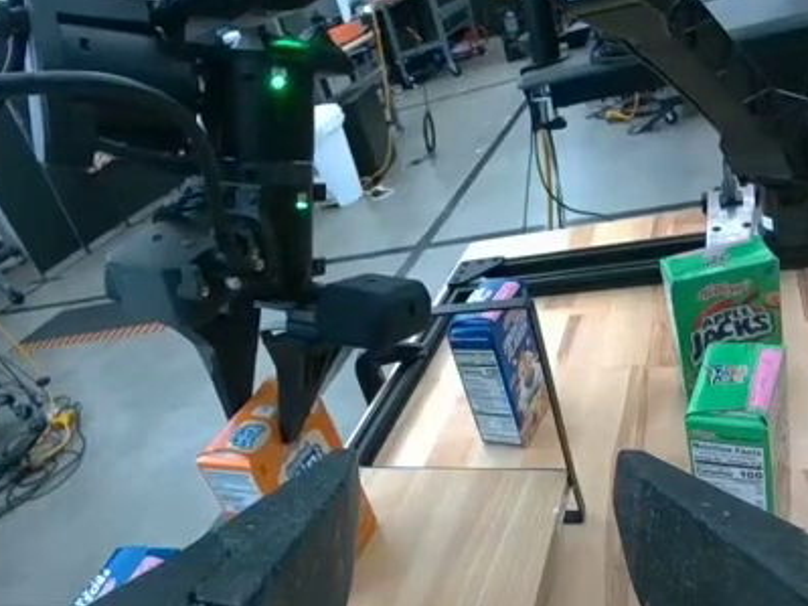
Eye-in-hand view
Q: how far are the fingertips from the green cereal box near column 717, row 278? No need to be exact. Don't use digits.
Four hundred five millimetres
